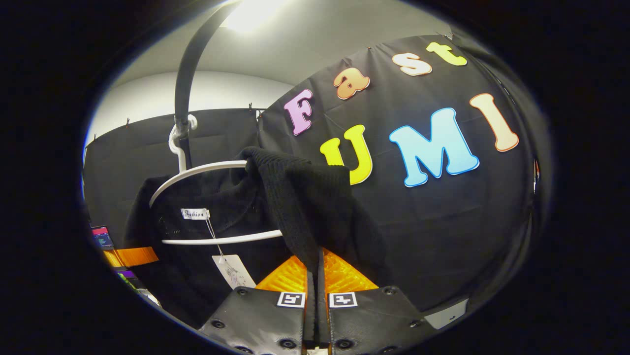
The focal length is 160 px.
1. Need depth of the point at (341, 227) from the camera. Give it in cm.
around 14.6 cm
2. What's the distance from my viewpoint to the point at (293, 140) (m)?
around 1.180 m
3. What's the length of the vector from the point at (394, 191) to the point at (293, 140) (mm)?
around 840 mm
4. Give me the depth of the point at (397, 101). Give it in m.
around 0.638 m
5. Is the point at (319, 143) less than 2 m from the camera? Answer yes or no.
yes
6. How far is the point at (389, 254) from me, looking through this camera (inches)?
around 28.8 in
